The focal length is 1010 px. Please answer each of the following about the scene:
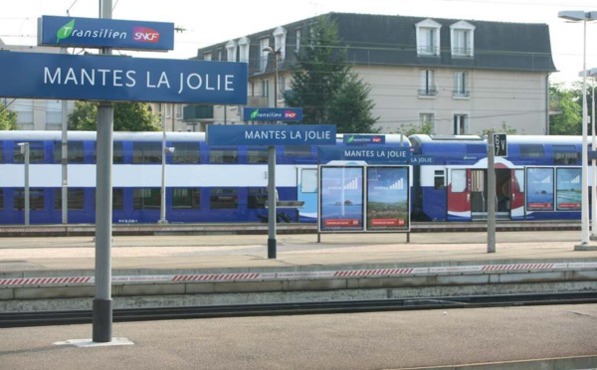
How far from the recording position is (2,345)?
1106 centimetres

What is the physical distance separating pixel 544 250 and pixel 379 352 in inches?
634

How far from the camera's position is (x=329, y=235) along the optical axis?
3478 cm

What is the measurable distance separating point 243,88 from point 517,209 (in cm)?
3236

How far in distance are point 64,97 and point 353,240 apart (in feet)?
70.8

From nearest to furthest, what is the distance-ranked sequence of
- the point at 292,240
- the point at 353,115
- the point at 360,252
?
1. the point at 360,252
2. the point at 292,240
3. the point at 353,115

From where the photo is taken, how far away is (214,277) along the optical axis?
17.8 meters

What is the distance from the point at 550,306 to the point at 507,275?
4.38 m

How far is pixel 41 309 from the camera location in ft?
54.6

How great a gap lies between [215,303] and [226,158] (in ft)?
74.2

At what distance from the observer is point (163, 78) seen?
1138 centimetres

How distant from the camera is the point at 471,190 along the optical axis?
41875 mm

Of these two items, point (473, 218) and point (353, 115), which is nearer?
point (473, 218)

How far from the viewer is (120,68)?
36.8 ft

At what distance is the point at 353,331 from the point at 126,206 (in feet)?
94.6

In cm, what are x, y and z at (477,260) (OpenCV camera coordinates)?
(365, 153, 2058)

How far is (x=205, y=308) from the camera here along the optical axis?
17.0m

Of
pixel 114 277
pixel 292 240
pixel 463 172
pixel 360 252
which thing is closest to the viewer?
pixel 114 277

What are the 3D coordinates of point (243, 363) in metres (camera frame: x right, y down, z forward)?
(-0.56, 1.80, 10.13)

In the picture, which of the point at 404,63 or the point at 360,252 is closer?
the point at 360,252

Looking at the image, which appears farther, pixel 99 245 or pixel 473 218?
pixel 473 218

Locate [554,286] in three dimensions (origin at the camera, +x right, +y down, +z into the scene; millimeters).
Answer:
(5214, 2075, 20516)

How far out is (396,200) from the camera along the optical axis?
99.7 feet
